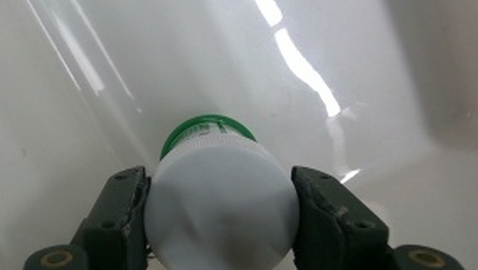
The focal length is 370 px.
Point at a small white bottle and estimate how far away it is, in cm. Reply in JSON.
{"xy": [221, 215], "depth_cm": 9.0}
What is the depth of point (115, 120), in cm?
16.4
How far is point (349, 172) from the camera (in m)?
0.169
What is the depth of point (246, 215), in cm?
9.0
